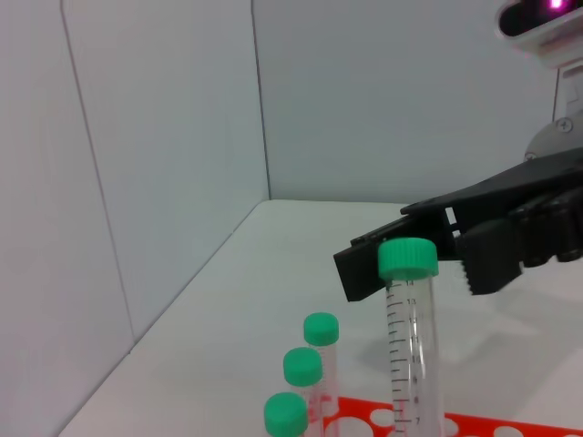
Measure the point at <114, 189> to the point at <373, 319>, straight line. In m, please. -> 0.264 meters.
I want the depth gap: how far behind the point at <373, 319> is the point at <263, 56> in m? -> 0.202 meters.
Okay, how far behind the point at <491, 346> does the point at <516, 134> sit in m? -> 0.208 meters.
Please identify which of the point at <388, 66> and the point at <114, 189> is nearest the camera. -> The point at <114, 189>.
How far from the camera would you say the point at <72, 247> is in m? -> 0.416 meters.
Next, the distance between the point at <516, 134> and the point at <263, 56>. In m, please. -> 0.333 meters.
